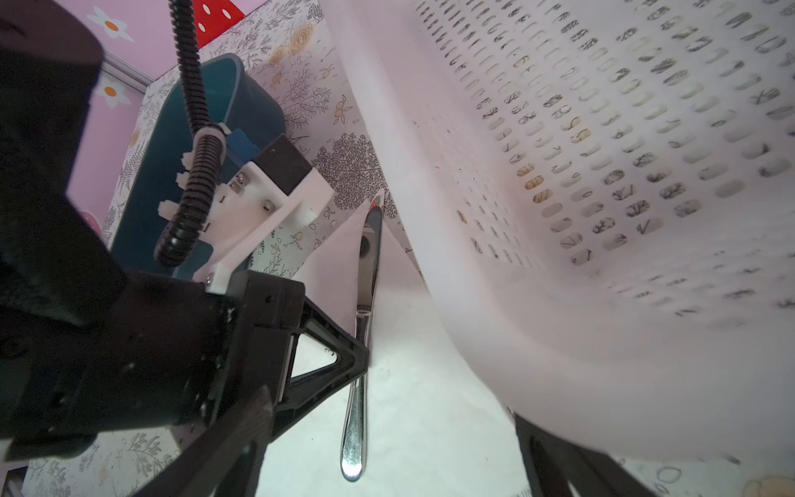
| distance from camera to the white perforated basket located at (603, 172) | 15.2cm |
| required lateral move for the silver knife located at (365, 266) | left |
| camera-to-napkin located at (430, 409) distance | 16.8cm |
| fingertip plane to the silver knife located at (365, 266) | 12.1cm |
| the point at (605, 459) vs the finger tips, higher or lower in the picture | lower |
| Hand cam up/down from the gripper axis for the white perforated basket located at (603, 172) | up |
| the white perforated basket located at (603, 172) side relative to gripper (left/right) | right |
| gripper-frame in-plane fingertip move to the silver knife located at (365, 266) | 1.9cm left, then 2.4cm down |
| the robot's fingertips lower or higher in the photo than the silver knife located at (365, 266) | lower |
